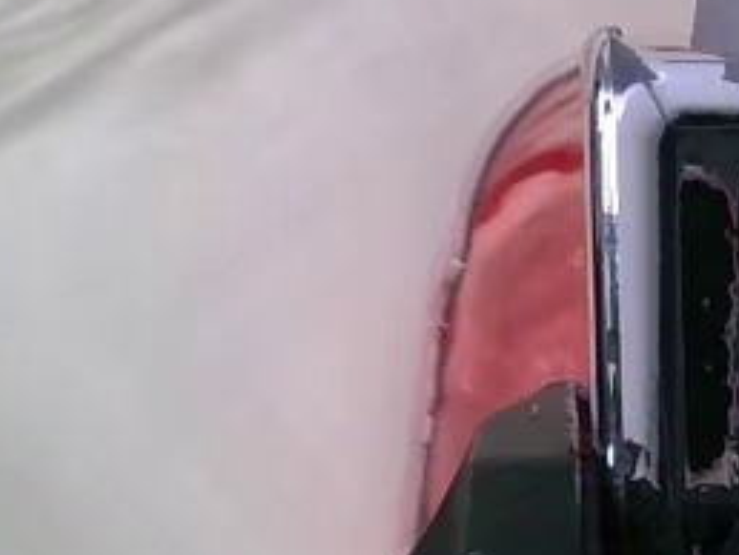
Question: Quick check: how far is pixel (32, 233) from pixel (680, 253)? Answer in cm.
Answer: 20.1 centimetres or so.

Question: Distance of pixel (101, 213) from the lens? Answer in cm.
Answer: Approximately 25.2 centimetres.

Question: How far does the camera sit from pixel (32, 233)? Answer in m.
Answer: The depth is 0.251 metres.

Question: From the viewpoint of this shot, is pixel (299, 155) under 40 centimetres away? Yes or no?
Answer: yes

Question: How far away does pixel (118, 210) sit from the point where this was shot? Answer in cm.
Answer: Approximately 25.3 centimetres.

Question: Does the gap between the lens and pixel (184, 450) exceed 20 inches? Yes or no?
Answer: no

